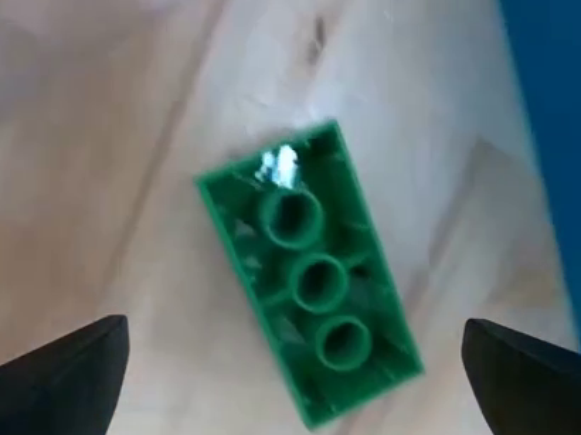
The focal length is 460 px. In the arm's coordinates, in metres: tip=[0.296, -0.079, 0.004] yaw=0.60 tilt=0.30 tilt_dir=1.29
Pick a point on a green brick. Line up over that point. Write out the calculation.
Green brick: pixel (308, 312)
Going straight down, the gripper lands at: (300, 337)
Offset right in the image ~ 0.002 m
Offset up in the image ~ 0.006 m
Image right, in the arm's axes = (cos(yaw), sin(yaw)) = (cos(0.60), sin(0.60)) = (0.825, 0.565)
Image up, in the arm's axes = (-sin(yaw), cos(yaw)) = (-0.565, 0.825)
Move = offset right * image right + offset up * image up = 0.002 * (0.825, 0.565) + 0.006 * (-0.565, 0.825) = (-0.002, 0.006) m
Goal = tip + move = (0.296, -0.079) + (-0.002, 0.006) = (0.294, -0.073) m
Distance to move = sqrt((-0.002)**2 + 0.006**2) = 0.006 m
Already lined up (within 0.02 m)? 0.006 < 0.02, so yes
